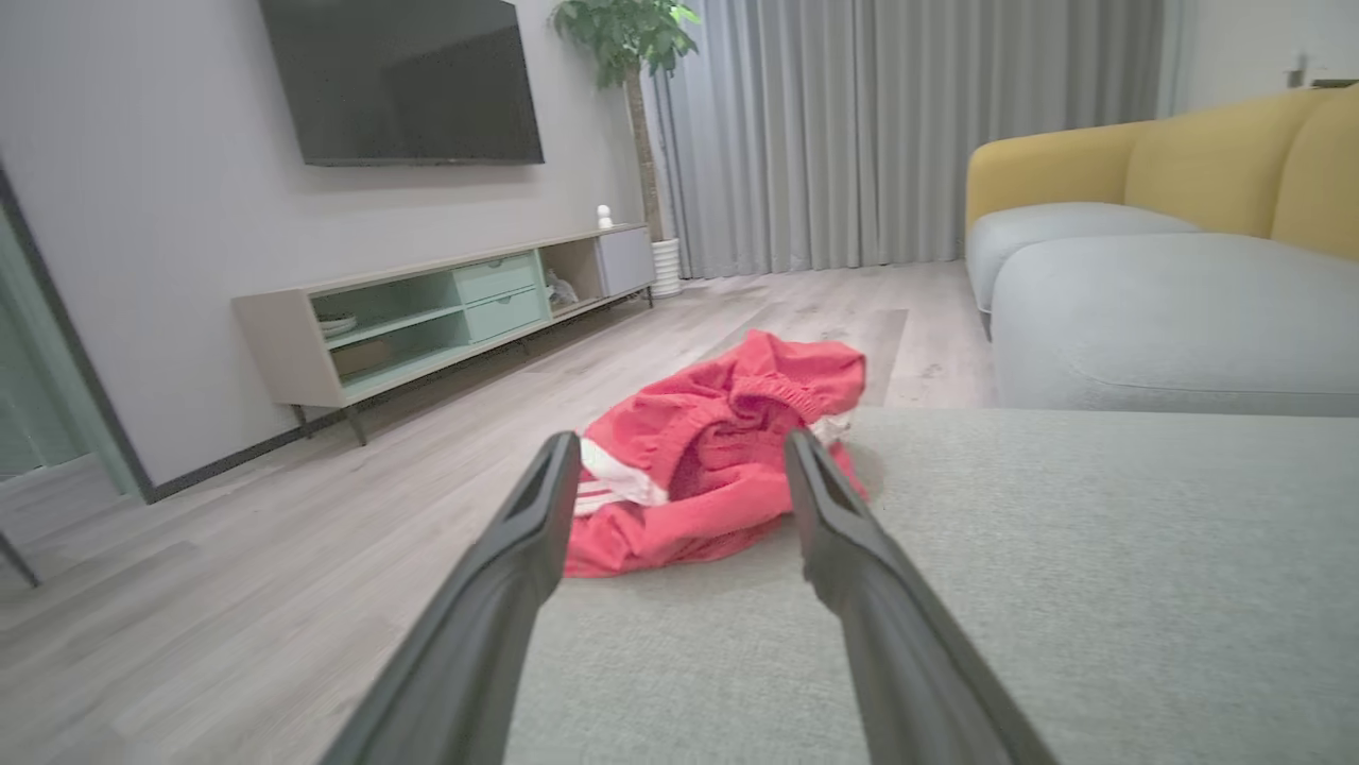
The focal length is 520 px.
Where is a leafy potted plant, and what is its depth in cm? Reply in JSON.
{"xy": [630, 30], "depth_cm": 276.3}
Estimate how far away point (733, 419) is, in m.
0.33
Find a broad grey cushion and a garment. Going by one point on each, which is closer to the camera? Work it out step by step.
Broad grey cushion: pixel (1163, 322), depth ≈ 62.4 cm
Garment: pixel (676, 455), depth ≈ 32.3 cm
Depths: 32.3 < 62.4
Closer to the camera: garment
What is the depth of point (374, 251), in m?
1.95
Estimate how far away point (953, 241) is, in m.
3.27
